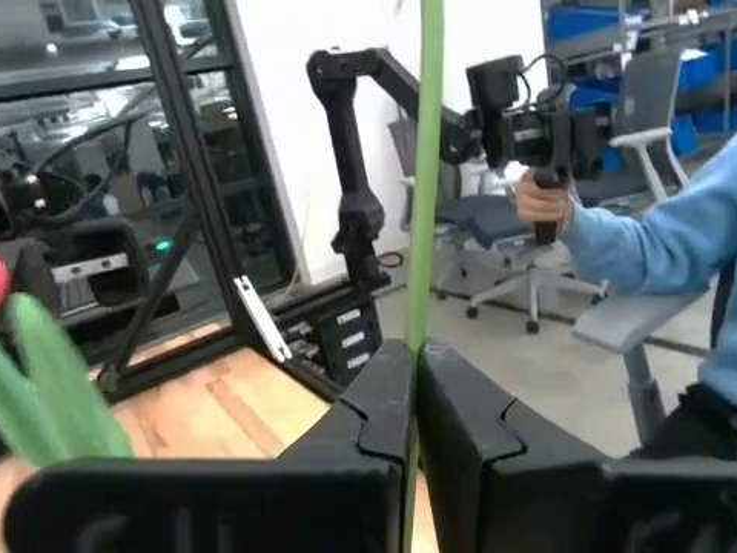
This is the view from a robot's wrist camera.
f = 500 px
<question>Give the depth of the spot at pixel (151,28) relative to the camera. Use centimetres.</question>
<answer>65.9 centimetres</answer>
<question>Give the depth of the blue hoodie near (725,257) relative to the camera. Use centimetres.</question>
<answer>70.2 centimetres</answer>
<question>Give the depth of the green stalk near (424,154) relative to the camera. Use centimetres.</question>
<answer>10.3 centimetres</answer>
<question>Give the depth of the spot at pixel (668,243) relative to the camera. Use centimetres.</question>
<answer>71.9 centimetres</answer>
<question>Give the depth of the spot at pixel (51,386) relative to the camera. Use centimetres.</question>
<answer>11.8 centimetres</answer>
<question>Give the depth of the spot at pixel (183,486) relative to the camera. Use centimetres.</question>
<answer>3.5 centimetres</answer>
